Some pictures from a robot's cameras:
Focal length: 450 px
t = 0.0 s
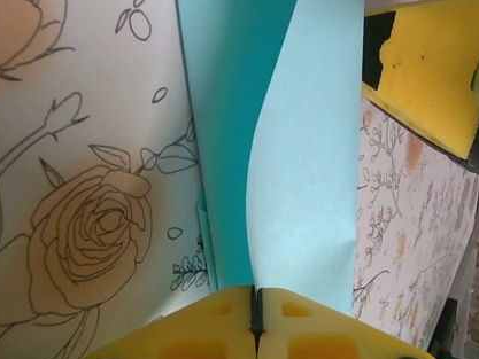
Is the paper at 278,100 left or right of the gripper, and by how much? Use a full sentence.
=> I need to move sideways to line up with the paper at 278,100, and the move is 0.5 centimetres to the right.
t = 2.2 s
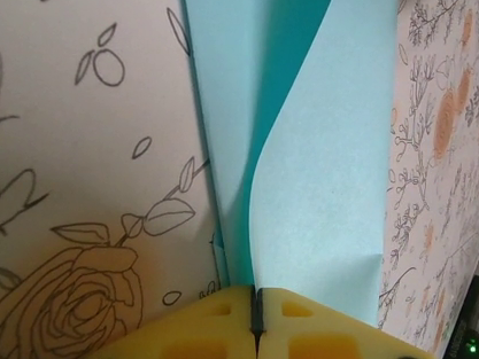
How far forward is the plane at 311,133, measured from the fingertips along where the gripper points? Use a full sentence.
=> For the fingertips to be even with the plane at 311,133, the arm must advance 2.2 centimetres.
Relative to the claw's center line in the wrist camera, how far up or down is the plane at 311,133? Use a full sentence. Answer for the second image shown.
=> The vertical component of the plane at 311,133's offset from the gripper axis, in the wrist image, is 3.1 centimetres up.
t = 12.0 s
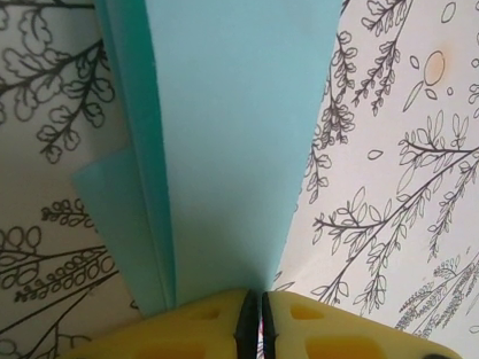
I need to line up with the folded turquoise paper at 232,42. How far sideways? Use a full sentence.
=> The off-center distance of the folded turquoise paper at 232,42 from the gripper centerline is 0.4 centimetres to the left.
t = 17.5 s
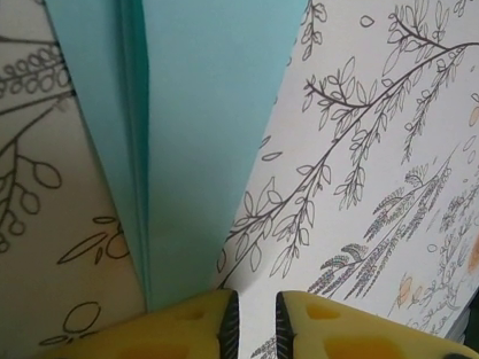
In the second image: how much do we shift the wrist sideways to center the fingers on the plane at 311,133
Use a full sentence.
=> The lateral move that lines the hand up with the plane at 311,133 is 1.2 centimetres to the right.
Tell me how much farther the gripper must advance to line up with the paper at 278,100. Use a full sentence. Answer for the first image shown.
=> The gripper's remaining advance to be level with the paper at 278,100 is 2.4 centimetres.
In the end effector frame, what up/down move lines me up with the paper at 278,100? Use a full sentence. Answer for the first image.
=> To line the gripper up with the paper at 278,100 in its own frame, it must move 3.8 centimetres up.
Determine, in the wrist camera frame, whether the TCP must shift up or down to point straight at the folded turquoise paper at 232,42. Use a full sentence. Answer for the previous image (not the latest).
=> For pointing at the folded turquoise paper at 232,42, the required shift in the wrist image is up.
